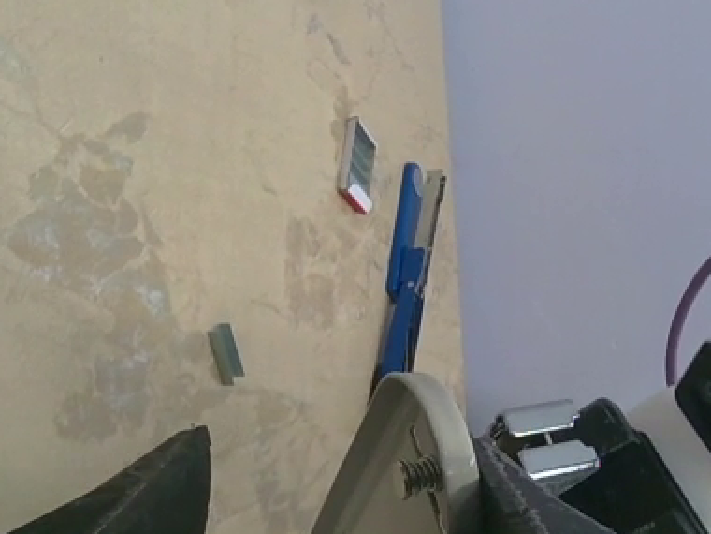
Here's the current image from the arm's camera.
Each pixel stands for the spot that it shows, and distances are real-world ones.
The vector from the spot at [68, 446] to the spot at [691, 30] has a length of 0.763m.
The vector from the spot at [644, 388] to the spot at [509, 401] has a length of 0.155m.
The vector from the spot at [244, 338] to the spot at [696, 126] has a length of 0.585m.
The depth gap between the spot at [68, 446] and the farther spot at [691, 30] is 0.471m.
